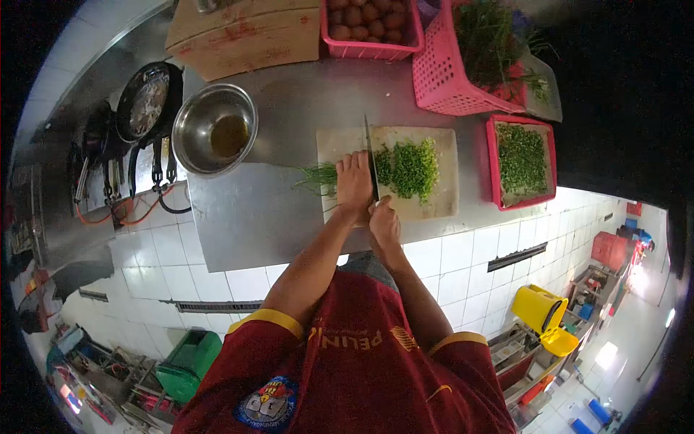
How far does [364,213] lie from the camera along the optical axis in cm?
47.9

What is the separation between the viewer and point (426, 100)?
430 millimetres

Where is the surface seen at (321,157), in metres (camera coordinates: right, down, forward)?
(-0.055, -0.141, 0.475)

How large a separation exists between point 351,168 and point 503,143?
0.492 metres

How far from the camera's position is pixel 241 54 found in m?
0.376

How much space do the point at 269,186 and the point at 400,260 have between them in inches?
12.72

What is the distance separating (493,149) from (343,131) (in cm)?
41.8

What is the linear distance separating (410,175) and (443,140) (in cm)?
13.7

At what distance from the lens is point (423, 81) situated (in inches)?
16.02

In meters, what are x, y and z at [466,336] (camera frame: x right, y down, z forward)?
(0.210, 0.203, 0.309)

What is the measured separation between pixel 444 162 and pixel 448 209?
121 millimetres

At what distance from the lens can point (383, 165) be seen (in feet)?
1.602

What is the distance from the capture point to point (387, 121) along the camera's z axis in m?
0.484

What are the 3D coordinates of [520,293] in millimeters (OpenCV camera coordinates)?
(1813, 753, 1702)

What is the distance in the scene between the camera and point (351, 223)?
17.64 inches

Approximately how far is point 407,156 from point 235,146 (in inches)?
15.88

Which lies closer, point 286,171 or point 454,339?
point 454,339

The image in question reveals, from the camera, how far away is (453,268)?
1.517m

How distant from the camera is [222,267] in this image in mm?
486
